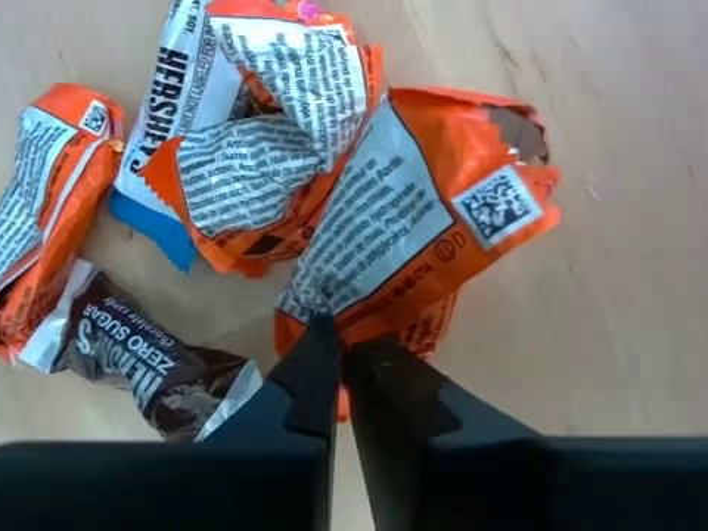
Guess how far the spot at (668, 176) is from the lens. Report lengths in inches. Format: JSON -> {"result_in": 3.2}
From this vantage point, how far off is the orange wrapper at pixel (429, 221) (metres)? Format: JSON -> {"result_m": 0.081}
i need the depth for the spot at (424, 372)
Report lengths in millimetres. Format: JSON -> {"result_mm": 78}
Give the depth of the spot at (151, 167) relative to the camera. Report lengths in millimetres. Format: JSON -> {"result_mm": 94}
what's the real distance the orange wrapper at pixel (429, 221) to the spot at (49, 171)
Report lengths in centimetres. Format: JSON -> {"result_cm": 8.5}
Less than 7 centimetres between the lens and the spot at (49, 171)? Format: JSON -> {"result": false}
